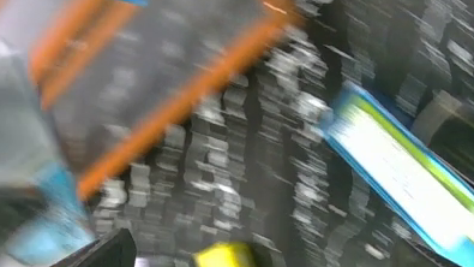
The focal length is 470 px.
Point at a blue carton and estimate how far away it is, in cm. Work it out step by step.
Location: (430, 196)
Edges: (410, 226), (458, 174)
Apparent span = √((458 - 410)² + (226 - 174)²) = 71 px
True span ≈ 5.0 cm
Distance = focal length × true span / apparent span = 470 × 5.0 / 71 = 33.1 cm
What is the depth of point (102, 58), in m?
0.646
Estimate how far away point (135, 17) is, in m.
0.610
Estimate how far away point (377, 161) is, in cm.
36.0
